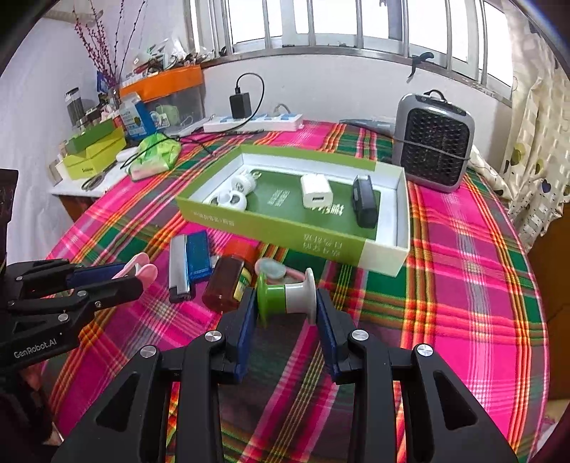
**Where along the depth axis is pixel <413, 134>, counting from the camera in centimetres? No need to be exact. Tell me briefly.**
Along the camera's viewing axis, pixel <413, 134> is 23 cm out.

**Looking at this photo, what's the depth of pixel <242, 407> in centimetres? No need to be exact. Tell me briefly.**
The camera depth at pixel <242, 407> is 11 cm.

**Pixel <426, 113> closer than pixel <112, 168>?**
yes

